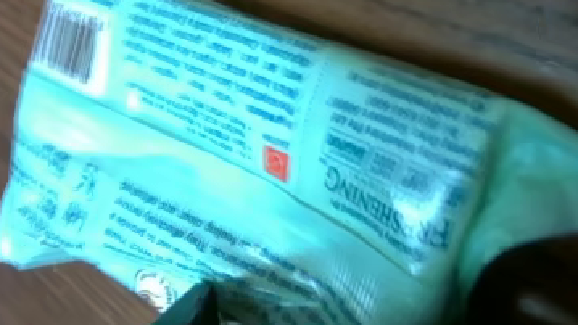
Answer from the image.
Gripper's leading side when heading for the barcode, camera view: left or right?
Left
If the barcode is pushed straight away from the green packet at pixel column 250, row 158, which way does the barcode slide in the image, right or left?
Left
